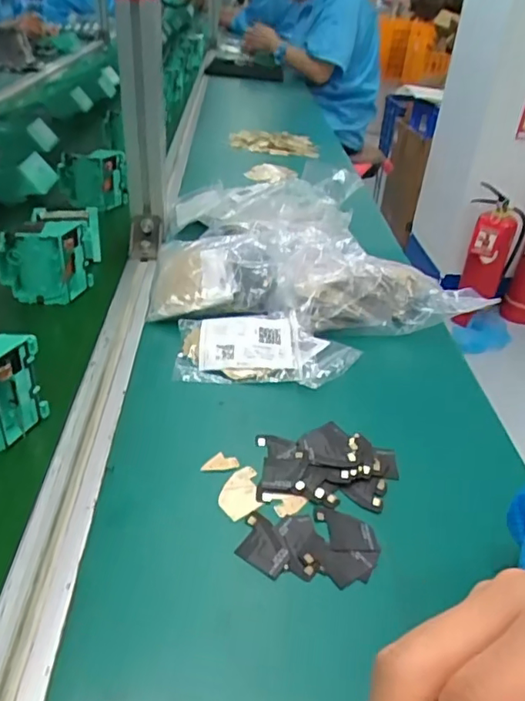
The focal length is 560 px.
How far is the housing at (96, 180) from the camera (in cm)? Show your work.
Edge pixels: (59, 179), (126, 179)
Physical size ≈ 9.1 cm
Size in pixels = 126 − 59 = 67 px
Depth = focal length × physical size ÷ size in pixels = 560 × 9.1 ÷ 67 = 76.1 cm
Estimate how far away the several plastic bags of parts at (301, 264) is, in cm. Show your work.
Edge pixels: (150, 291), (497, 300)
Physical size ≈ 39.5 cm
Size in pixels = √((497 − 150)² + (300 − 291)²) = 347 px
Depth = focal length × physical size ÷ size in pixels = 560 × 39.5 ÷ 347 = 63.7 cm
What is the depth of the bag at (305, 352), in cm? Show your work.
Edge pixels: (181, 346), (360, 354)
Physical size ≈ 15.7 cm
Size in pixels = √((360 − 181)² + (354 − 346)²) = 179 px
Depth = focal length × physical size ÷ size in pixels = 560 × 15.7 ÷ 179 = 49.1 cm
